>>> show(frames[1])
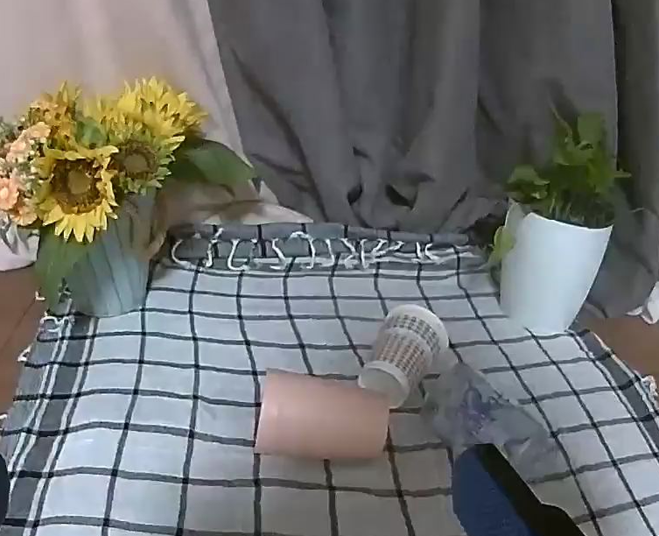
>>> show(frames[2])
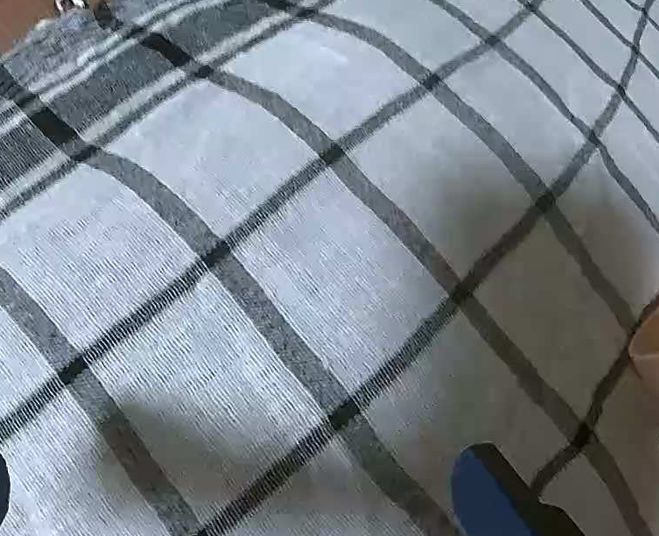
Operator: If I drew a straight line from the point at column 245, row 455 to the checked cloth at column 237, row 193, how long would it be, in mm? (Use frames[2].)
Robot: around 81 millimetres
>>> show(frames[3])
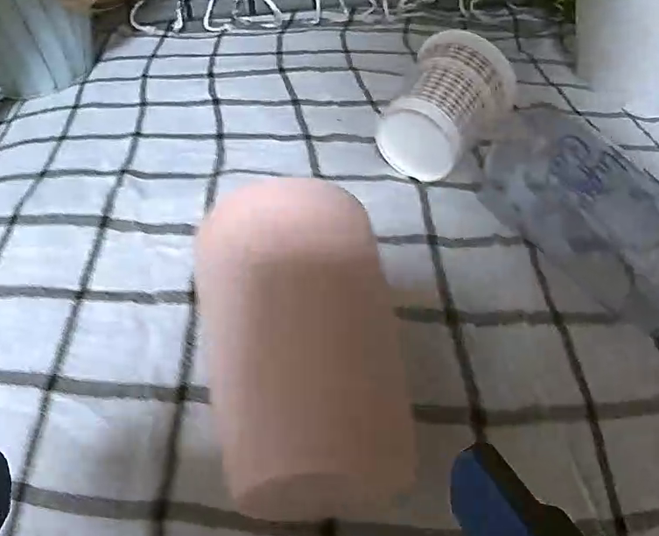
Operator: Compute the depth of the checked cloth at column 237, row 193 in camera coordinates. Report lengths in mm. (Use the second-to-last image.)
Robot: around 169 millimetres
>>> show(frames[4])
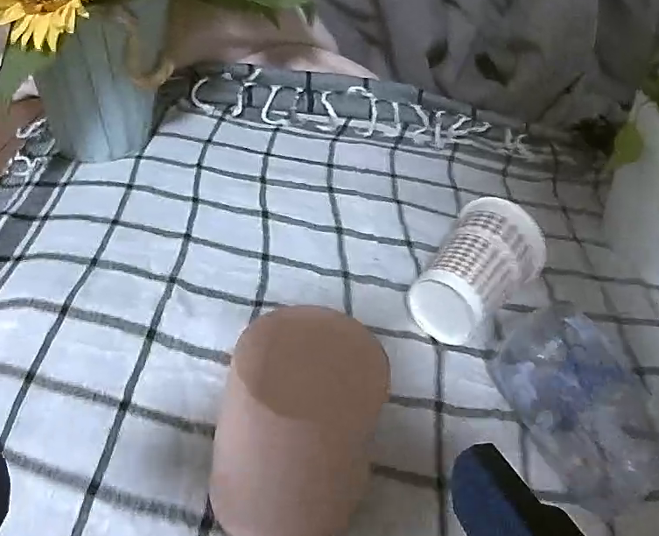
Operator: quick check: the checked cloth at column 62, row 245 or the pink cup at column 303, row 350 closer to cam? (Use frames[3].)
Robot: the pink cup
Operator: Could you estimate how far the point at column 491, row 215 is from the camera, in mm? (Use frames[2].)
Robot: around 182 millimetres
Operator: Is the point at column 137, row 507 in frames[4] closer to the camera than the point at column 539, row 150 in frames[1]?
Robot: yes
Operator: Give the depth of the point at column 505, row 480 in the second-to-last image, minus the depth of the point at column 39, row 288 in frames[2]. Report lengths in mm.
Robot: -53 millimetres
